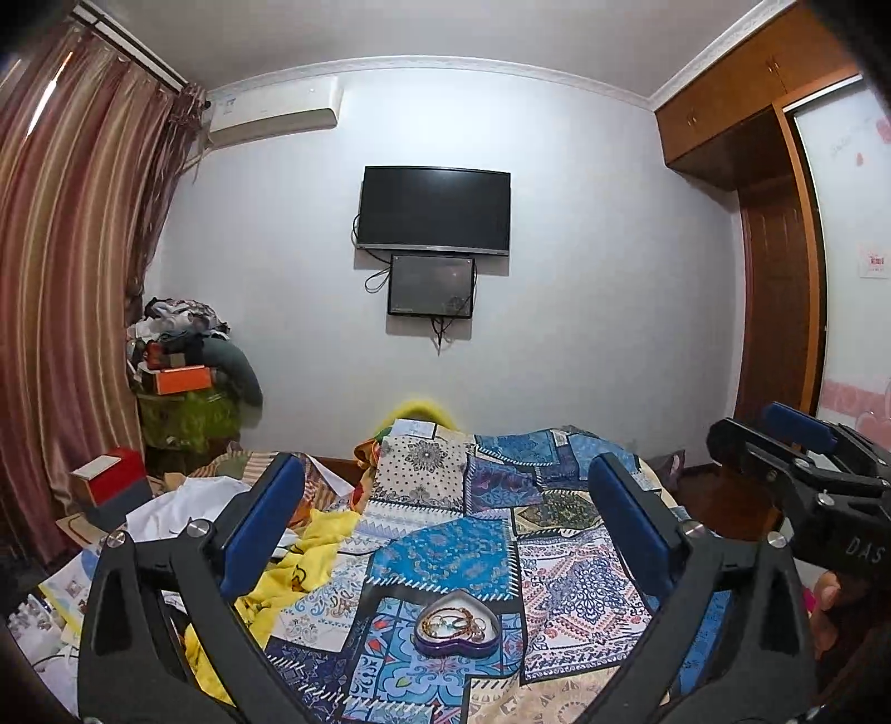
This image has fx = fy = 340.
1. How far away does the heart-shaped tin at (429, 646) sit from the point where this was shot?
28.4 cm from the camera.
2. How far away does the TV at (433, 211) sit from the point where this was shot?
152.3 cm from the camera.
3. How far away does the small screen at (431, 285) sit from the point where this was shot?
155.8 cm from the camera.
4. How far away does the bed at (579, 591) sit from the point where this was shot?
34.5 cm from the camera.
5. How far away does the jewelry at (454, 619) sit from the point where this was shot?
32.8 cm from the camera.
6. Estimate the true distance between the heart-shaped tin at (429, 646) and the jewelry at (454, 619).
Just about 5.3 cm.
